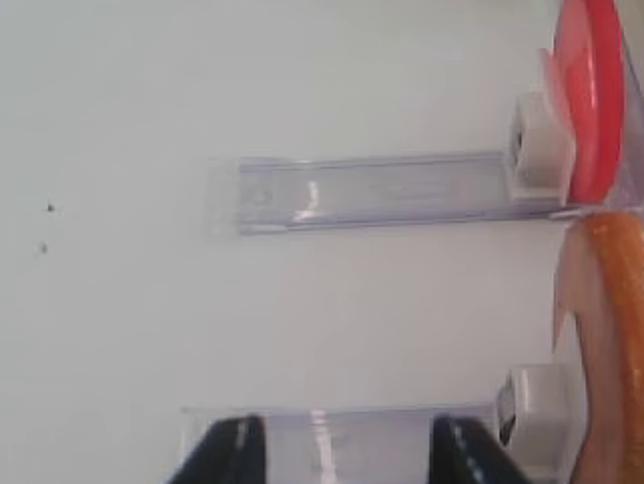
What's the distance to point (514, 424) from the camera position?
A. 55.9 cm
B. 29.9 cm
B. 29.9 cm
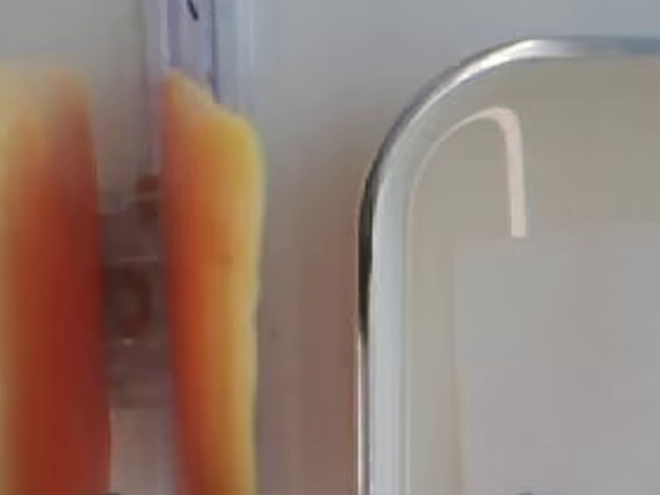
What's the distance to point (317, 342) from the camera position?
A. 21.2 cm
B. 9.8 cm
A. 21.2 cm
